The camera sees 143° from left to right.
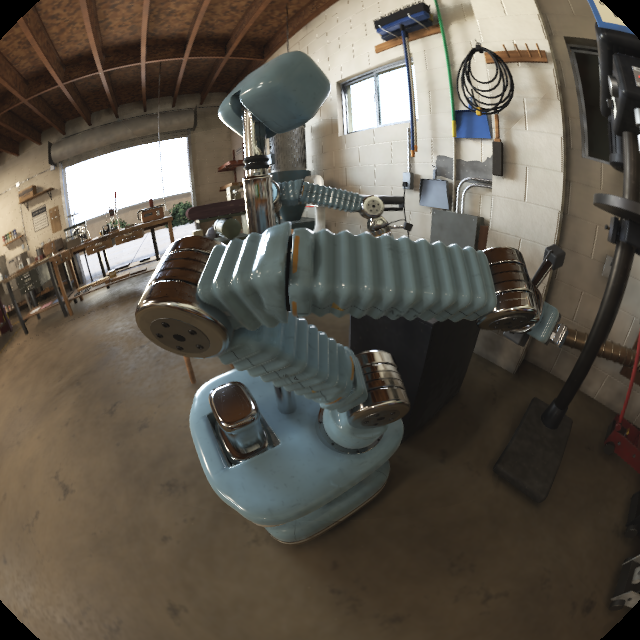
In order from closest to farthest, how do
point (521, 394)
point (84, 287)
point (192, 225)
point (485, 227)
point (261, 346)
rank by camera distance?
point (261, 346), point (521, 394), point (485, 227), point (84, 287), point (192, 225)

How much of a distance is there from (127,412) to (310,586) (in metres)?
1.280

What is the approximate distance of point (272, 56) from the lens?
237.2cm

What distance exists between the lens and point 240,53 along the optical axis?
223.8 centimetres

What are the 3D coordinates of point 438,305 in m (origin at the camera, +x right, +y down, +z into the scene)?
(0.097, -0.012, 0.195)

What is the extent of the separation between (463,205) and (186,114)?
5345mm

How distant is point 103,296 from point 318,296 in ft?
14.009

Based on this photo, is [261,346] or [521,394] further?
[521,394]

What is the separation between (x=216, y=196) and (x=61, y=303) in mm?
3982

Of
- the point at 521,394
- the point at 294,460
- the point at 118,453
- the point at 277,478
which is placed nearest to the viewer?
the point at 277,478

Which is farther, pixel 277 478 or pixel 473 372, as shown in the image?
pixel 473 372

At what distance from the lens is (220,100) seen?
3.984m

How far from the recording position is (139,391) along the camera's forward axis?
4.177ft

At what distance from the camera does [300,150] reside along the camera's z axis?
7.699 ft

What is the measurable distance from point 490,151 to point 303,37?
2.860m

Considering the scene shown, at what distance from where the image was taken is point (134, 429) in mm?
1018

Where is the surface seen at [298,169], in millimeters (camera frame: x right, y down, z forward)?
(-232, -1622, 2430)

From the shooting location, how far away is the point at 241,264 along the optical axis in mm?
182

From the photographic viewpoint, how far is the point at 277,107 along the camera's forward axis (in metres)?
0.283

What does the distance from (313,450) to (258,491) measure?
0.503ft

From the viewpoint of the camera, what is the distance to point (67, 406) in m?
1.061

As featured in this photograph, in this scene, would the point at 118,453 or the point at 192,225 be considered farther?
the point at 192,225

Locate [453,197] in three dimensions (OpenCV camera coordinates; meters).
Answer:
(0.926, -0.849, 1.471)
